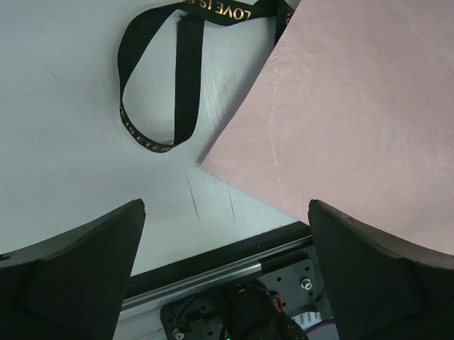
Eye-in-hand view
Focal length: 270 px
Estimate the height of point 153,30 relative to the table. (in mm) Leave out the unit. 0
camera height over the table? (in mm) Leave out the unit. 279
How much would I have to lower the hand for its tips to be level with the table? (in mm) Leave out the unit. 141
